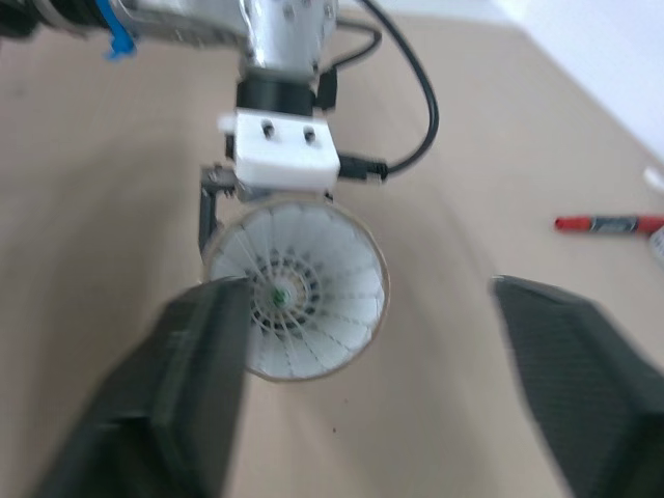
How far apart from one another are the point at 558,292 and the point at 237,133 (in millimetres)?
146

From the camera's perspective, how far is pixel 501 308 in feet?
0.34

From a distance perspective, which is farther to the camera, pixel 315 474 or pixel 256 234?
pixel 315 474

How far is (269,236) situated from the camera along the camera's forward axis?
0.506 feet

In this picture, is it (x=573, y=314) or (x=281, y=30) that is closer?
(x=573, y=314)

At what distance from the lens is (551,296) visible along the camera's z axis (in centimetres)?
8.0

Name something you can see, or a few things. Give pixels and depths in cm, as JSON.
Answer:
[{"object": "white shuttlecock", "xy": [302, 312], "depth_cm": 16.5}]

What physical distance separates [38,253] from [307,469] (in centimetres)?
22.9

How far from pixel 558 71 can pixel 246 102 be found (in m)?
0.64

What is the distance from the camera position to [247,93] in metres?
0.23

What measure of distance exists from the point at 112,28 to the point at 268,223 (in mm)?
166

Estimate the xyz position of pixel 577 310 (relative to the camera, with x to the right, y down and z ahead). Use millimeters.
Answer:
(44, 11, 73)

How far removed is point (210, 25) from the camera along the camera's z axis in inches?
8.40

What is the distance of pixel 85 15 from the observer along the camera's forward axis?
0.24 m

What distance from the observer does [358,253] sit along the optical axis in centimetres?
15.5

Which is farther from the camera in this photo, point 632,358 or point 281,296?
point 281,296

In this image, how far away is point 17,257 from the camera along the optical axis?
0.27 meters

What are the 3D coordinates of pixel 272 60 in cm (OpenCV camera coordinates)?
(-3.4, -10.1, 21.7)
